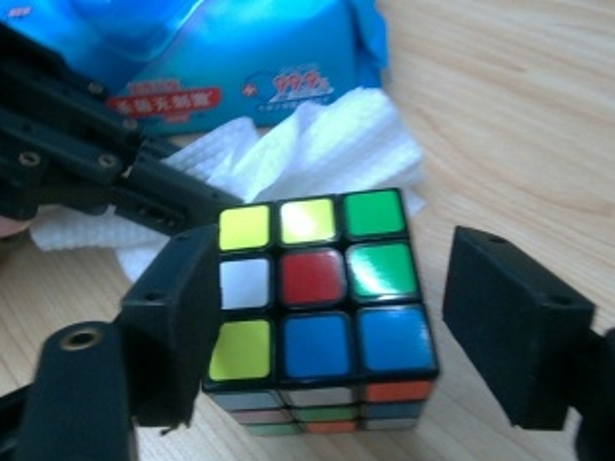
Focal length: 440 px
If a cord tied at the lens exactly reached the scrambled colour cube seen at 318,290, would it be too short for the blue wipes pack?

yes

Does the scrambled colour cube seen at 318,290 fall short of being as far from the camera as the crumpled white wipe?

yes

